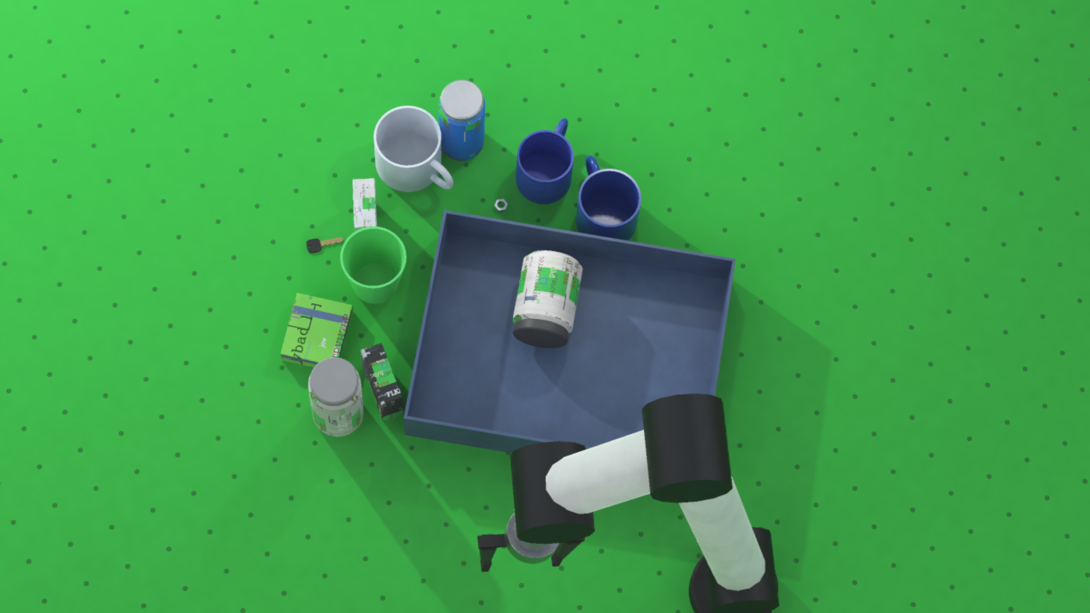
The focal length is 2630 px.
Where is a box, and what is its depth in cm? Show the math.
Position in the image: (381, 382)
Edges: (369, 347), (395, 416)
Apparent size = √((395 − 369)² + (416 − 347)²) = 74 px
True size ≈ 10.0 cm
Depth = focal length × true size / apparent size = 2630 × 10.0 / 74 = 355.4 cm
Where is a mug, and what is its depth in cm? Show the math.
Position in the image: (409, 150)
Edges: (408, 106), (415, 190)
Apparent size = √((415 − 408)² + (190 − 106)²) = 84 px
True size ≈ 11.6 cm
Depth = focal length × true size / apparent size = 2630 × 11.6 / 84 = 363.2 cm
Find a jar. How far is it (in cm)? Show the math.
Position in the image: (462, 120)
Edges: (439, 120), (484, 120)
Apparent size = 484 − 439 = 45 px
True size ≈ 6.1 cm
Depth = focal length × true size / apparent size = 2630 × 6.1 / 45 = 356.5 cm
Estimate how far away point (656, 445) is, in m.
2.781
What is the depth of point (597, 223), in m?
3.550
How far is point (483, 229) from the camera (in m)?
3.589
